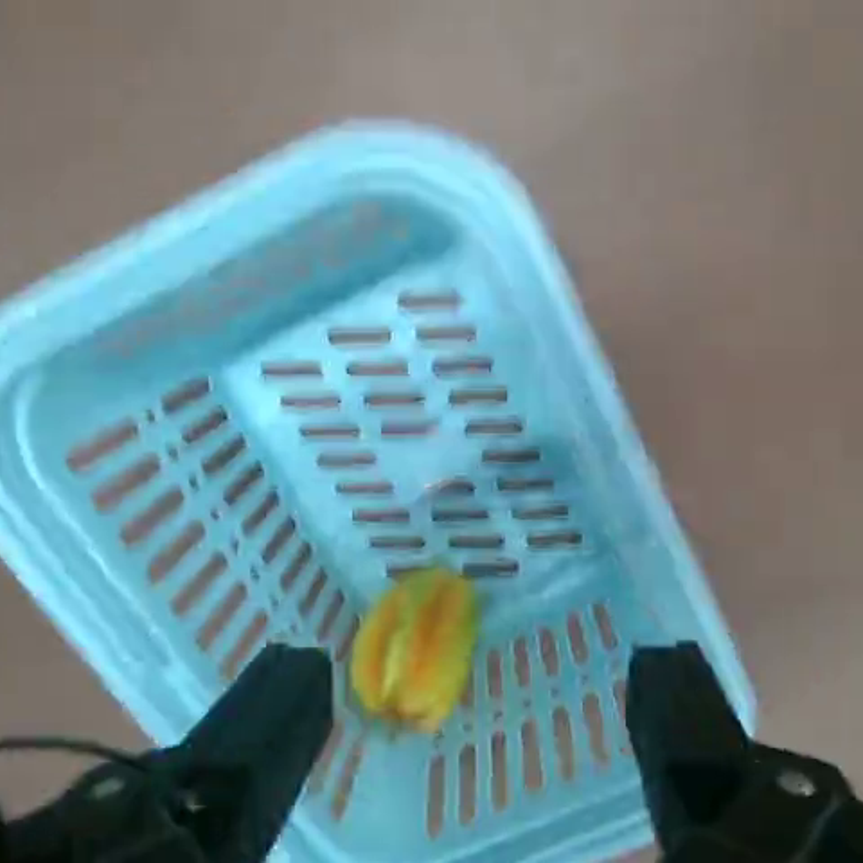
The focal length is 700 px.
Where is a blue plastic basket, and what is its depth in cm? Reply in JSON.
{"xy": [382, 144], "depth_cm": 21.9}
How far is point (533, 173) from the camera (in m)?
0.39
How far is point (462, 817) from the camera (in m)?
0.36
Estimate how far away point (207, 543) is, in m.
0.34
